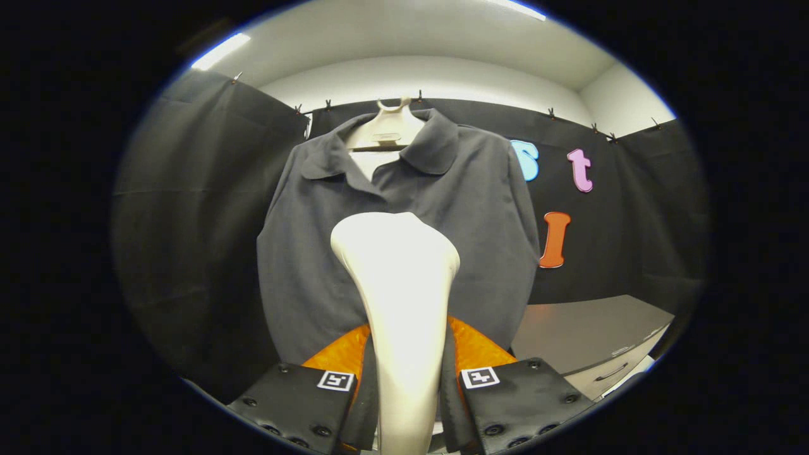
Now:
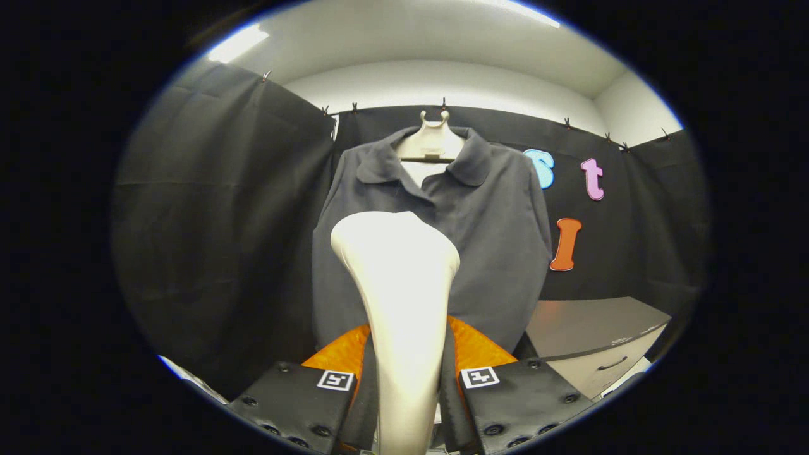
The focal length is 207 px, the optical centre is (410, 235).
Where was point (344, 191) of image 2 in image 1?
[290, 190]
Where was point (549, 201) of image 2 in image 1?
[534, 194]
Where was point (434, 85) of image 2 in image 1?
[414, 80]
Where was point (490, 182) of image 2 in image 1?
[457, 169]
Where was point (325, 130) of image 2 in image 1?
[297, 129]
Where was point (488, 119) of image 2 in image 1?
[467, 110]
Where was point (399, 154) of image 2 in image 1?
[350, 144]
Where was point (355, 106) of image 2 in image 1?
[329, 103]
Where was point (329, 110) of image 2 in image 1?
[302, 109]
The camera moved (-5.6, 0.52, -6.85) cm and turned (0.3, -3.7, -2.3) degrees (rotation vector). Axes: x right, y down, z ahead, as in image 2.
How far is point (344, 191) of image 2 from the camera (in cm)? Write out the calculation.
In image 1: (290, 190)
Lens distortion: too large to triangulate
Depth ≈ 40.3 cm
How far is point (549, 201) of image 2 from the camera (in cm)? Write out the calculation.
In image 1: (534, 194)
Lens distortion: too large to triangulate
Depth ≈ 99.0 cm
